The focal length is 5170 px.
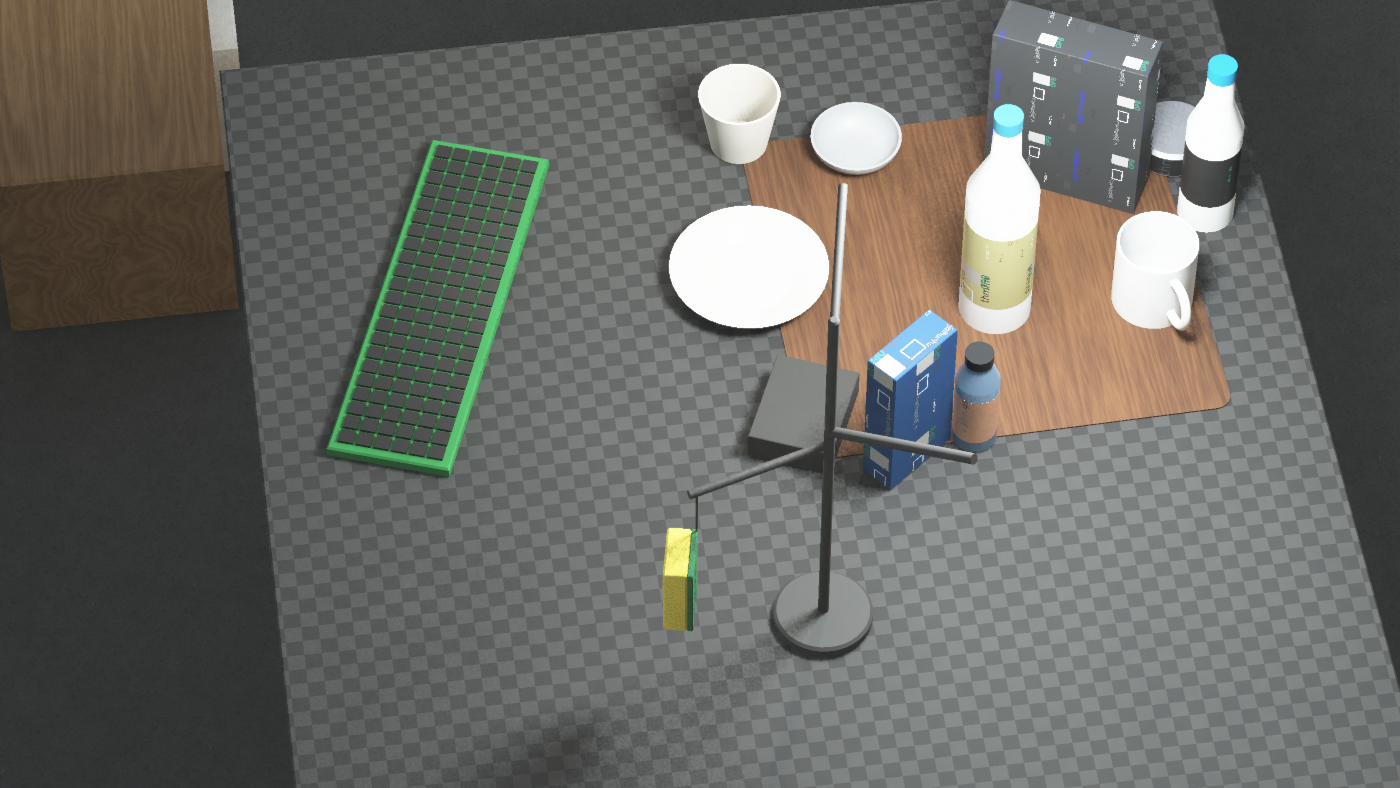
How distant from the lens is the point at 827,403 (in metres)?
4.912

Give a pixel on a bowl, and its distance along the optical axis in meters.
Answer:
(856, 138), 5.580 meters

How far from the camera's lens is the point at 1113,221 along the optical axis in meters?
5.513

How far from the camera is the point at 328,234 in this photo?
550.1cm

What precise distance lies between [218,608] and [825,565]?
4.556ft

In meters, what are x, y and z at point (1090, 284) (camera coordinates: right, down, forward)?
(0.412, -0.116, 5.458)

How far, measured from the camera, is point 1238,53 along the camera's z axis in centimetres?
687.7

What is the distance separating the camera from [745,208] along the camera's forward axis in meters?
5.496

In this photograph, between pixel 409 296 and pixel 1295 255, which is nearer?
pixel 409 296

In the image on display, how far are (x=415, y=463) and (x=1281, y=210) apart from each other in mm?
1785

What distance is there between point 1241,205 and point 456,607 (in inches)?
38.69

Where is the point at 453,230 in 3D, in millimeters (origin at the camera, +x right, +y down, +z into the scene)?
(-261, -173, 5483)

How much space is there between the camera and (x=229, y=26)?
6.576 m

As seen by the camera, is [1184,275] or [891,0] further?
[891,0]

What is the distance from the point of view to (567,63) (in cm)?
565.6

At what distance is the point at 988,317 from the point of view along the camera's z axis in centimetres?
539.6

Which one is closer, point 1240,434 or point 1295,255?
point 1240,434

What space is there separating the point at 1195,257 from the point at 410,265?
0.824 m
